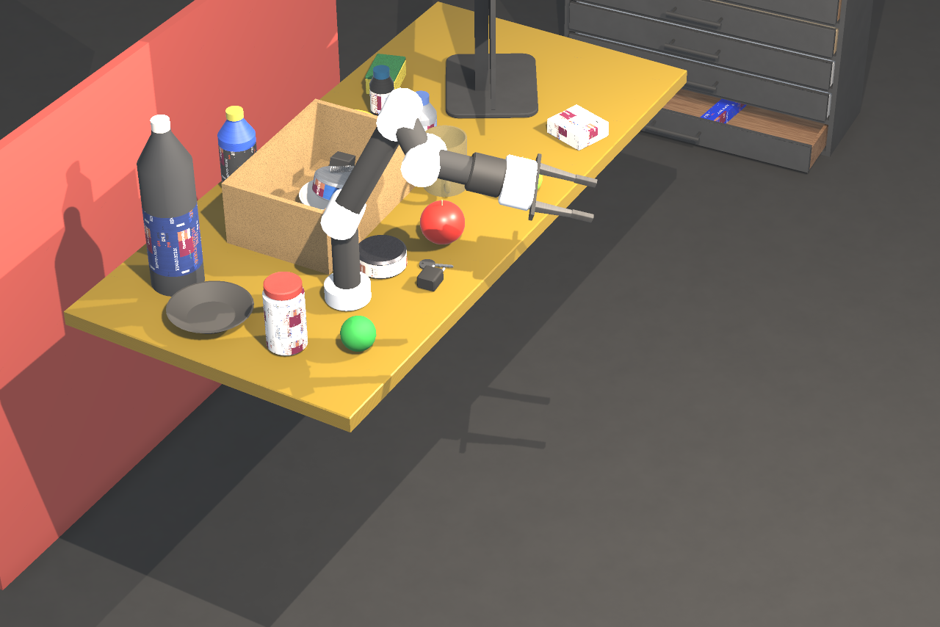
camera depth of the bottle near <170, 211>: 3.39 metres
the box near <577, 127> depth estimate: 3.83 metres
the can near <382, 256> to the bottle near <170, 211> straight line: 0.36 metres
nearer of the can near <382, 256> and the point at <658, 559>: The can near <382, 256>
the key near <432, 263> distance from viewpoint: 3.55 metres
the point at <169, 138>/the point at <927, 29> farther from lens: The point at <927, 29>
